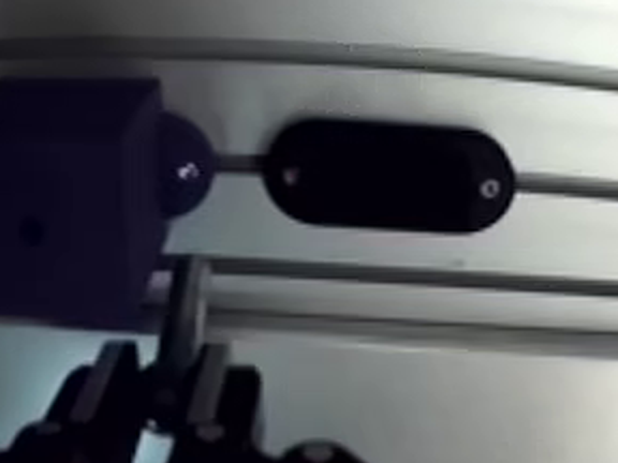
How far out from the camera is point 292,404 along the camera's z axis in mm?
392

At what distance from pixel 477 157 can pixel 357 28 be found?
0.071 meters

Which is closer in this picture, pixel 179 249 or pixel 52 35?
pixel 52 35

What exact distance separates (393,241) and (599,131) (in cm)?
10.2

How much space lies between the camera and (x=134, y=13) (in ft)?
1.048

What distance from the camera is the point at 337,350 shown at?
37.6 cm

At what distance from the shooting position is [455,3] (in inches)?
12.31

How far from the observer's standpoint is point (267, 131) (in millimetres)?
341

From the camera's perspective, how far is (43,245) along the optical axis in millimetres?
290

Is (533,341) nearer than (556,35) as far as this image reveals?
No

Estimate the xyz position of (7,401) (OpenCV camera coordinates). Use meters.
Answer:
(-0.157, 0.087, 0.400)

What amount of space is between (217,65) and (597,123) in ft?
0.524

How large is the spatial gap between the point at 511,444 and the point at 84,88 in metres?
0.265

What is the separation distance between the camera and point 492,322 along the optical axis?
37.9 centimetres

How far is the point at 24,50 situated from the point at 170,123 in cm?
7.4

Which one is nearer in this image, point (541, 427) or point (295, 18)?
point (295, 18)

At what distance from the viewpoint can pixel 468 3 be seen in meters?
0.312

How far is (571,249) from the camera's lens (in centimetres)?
35.8

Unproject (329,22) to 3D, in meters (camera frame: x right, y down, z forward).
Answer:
(0.008, -0.083, 0.319)

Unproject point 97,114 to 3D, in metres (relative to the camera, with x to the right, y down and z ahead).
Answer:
(-0.077, -0.044, 0.294)

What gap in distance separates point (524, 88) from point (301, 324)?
14.7 centimetres
